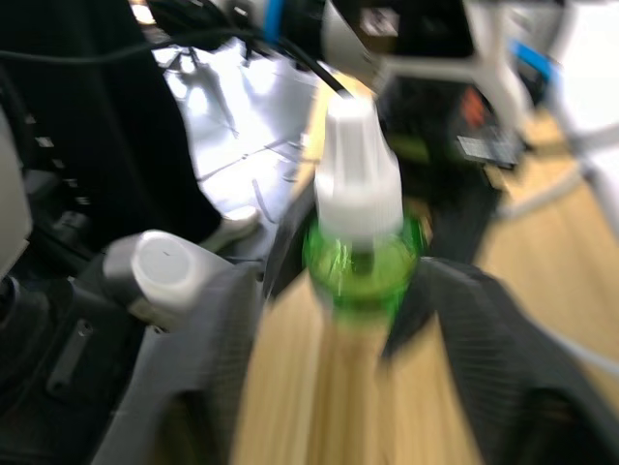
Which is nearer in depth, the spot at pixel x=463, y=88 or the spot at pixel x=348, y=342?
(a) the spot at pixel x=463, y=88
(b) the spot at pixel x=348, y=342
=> (a) the spot at pixel x=463, y=88
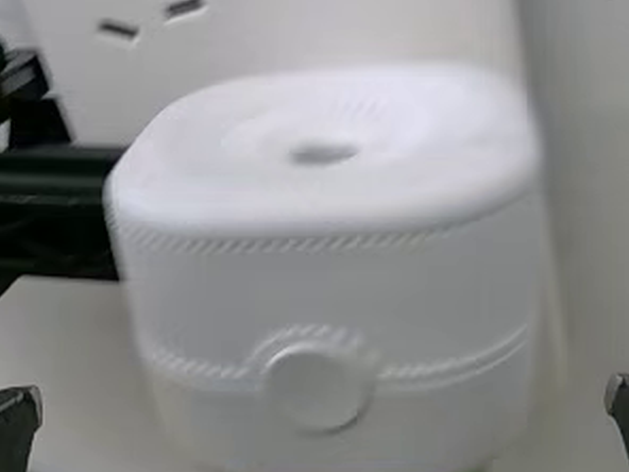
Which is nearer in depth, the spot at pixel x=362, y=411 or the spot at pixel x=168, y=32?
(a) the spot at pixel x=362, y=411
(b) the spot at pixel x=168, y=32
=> (a) the spot at pixel x=362, y=411
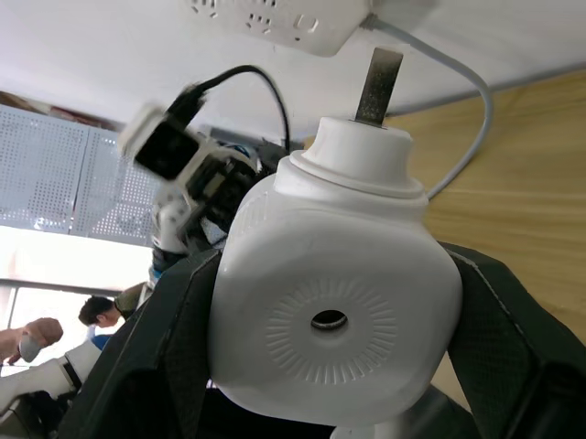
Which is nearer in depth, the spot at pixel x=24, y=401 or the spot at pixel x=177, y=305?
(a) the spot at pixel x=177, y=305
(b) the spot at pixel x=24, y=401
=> (a) the spot at pixel x=177, y=305
